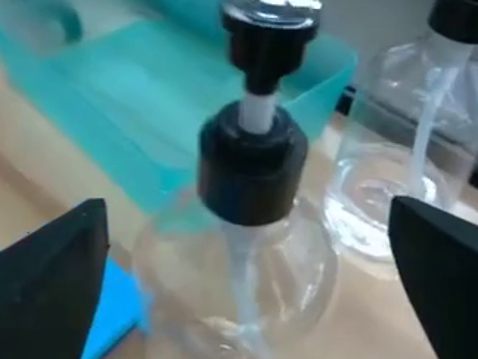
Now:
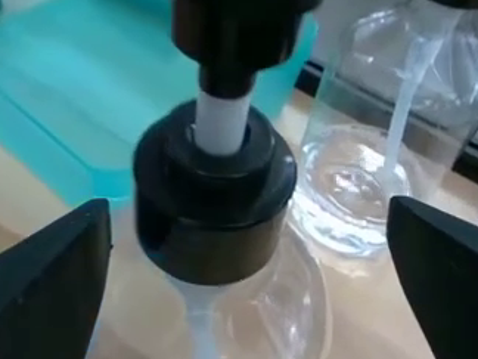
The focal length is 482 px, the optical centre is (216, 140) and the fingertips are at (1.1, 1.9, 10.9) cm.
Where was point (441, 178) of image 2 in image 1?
[460, 191]
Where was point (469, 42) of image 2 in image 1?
out of view
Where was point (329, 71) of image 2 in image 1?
[361, 93]
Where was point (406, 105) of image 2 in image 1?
[428, 124]
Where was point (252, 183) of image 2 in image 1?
[277, 154]
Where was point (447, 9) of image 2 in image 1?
[459, 44]
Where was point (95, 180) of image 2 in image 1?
[162, 176]
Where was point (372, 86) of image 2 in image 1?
[398, 107]
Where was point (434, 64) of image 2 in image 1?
[450, 89]
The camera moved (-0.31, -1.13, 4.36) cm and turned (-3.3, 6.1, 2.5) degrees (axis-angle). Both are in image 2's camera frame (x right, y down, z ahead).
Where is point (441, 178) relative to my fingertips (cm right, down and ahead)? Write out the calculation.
In image 1: (460, 191)
Lens distortion: small
With the camera's turn undone = (460, 191) rotated by (3.3, -6.1, -2.5) degrees = (399, 152)
Parallax in x = 399 - 441 = -42 px
Pixels from centre = 399 - 216 = 183 px
Depth = (focal length * move right - pixels from centre * move ahead) / parallax = (482 * (-0.31) - 183 * 4.36) / (-42) = (-149.42 - 797.88) / (-42) = -947.3 / (-42) = 22.6 cm
Right of the camera = (x - centre x) * depth / focal length = (441 - 216) * 22.6 / 482 = 10.5 cm
Down from the camera = (y - centre y) * depth / focal length = (178 - 140) * 22.6 / 482 = 1.8 cm
From the fingertips = (right, down, depth) - fingertips = (10.5, 1.8, 22.6) - (1.1, 1.9, 10.9) = (9.4, -0.1, 11.7) cm
Between the fingers? no
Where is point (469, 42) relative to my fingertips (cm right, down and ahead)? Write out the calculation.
In image 1: out of view, so can't triangulate
Depth by eye ≈ 19.0 cm
Right of the camera = (x - centre x) * depth / focal length = (469 - 216) * 19.0 / 482 = 10.0 cm
Down from the camera = (y - centre y) * depth / focal length = (42 - 140) * 19.0 / 482 = -3.9 cm
From the fingertips = (right, down, depth) - fingertips = (10.0, -3.9, 19.0) - (1.1, 1.9, 10.9) = (8.9, -5.8, 8.1) cm
Between the fingers? no
